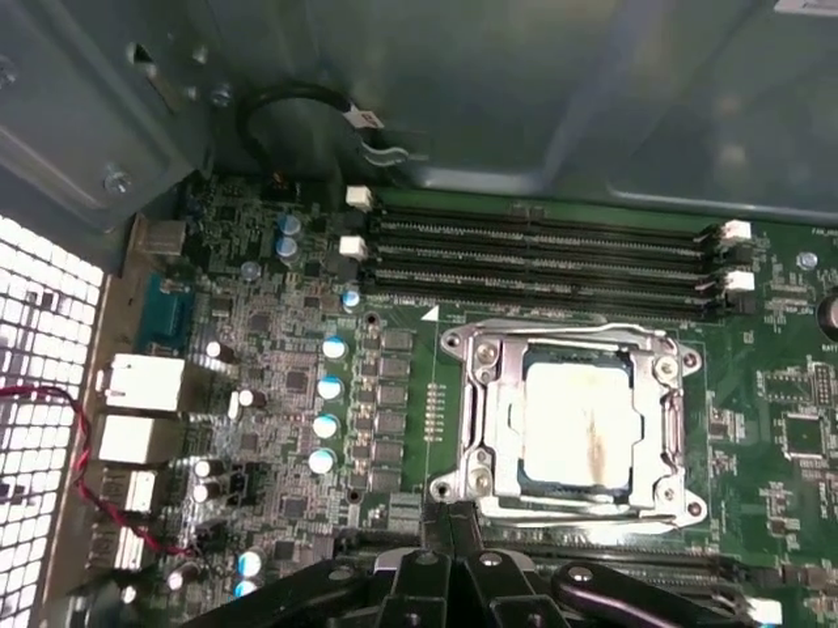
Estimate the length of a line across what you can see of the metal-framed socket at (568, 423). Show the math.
Physical size ≈ 7.3 cm
Edges: (567, 523), (569, 328)
Apparent size = sqrt((569 - 567)^2 + (523 - 328)^2) = 195 px
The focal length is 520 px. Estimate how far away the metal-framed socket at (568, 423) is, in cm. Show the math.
Distance from the camera = focal length * physical size / apparent size = 520 * 7.3 / 195 = 19.5 cm
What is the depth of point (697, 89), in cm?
14.9
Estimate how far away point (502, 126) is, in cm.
17.8
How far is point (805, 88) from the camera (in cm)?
14.4
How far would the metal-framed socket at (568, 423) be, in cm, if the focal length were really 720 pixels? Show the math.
Distance from the camera = focal length * physical size / apparent size = 720 * 7.3 / 195 = 27.0 cm
